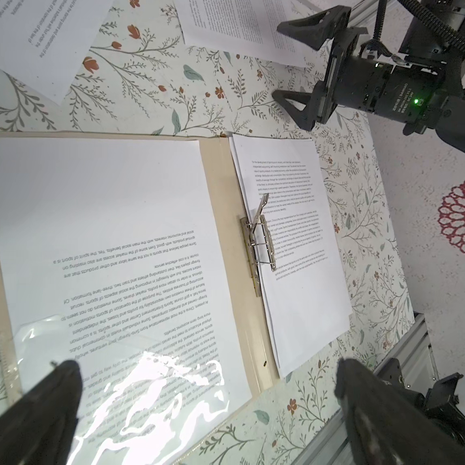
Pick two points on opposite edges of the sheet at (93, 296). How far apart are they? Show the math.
Physical span: about 20.9 cm
Edges: (8, 312), (225, 273)
Span in the image = sqrt((225 - 8)^2 + (312 - 273)^2) = 220 px
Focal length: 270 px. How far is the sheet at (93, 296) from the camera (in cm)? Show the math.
Depth = focal length * physical span / span in the image = 270 * 20.9 / 220 = 25.6 cm
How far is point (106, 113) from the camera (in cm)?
28.0
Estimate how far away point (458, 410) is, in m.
0.37
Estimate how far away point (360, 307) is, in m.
0.51
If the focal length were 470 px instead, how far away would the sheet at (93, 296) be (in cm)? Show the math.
Depth = focal length * physical span / span in the image = 470 * 20.9 / 220 = 44.6 cm
